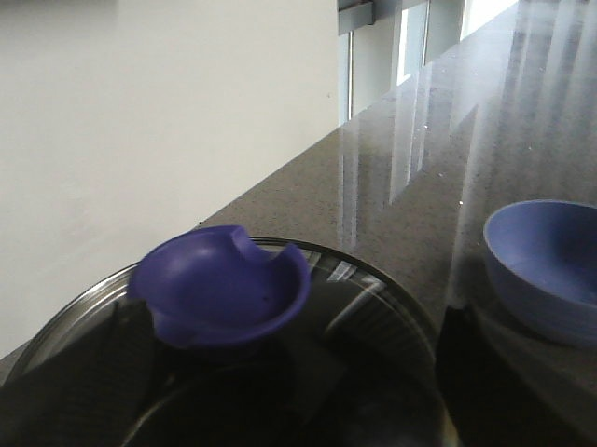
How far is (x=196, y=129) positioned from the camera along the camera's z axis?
48.7cm

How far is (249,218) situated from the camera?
53.7 cm

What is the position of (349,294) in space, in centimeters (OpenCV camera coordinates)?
(2.4, 4.3, 21.8)

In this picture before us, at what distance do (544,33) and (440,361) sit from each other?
1.457 m

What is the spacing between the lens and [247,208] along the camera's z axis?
21.87 inches

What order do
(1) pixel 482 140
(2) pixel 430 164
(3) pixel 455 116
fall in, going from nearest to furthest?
1. (2) pixel 430 164
2. (1) pixel 482 140
3. (3) pixel 455 116

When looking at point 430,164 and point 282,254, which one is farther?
point 430,164

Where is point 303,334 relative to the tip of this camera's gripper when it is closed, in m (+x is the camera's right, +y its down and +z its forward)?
(0.002, 0.024, 0.085)

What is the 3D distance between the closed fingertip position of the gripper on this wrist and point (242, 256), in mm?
59

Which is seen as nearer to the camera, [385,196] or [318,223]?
[318,223]

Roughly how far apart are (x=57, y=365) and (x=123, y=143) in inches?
14.39

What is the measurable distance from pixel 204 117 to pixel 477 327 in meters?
0.435

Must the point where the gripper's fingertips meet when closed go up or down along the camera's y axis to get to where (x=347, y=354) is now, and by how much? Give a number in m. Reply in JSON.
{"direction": "down", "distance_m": 0.030}

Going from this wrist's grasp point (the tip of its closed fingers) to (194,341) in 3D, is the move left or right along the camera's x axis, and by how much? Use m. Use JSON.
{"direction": "left", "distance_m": 0.030}

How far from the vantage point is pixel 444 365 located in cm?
10.6

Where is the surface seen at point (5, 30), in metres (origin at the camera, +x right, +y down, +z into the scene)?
(-0.199, -0.119, 0.315)

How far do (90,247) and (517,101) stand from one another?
0.762 meters

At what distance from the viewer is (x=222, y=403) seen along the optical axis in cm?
17.7

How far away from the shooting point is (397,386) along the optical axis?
17.9 centimetres

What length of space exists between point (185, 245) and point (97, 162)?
0.268 m

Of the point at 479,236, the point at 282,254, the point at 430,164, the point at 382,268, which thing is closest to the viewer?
the point at 282,254

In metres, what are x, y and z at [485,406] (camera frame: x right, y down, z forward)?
(0.035, 0.038, 0.088)

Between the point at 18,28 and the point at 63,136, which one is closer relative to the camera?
the point at 18,28

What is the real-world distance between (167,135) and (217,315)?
340mm

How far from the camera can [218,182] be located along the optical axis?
54.2cm

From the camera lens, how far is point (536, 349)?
1.190 feet

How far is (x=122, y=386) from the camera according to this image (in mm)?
90
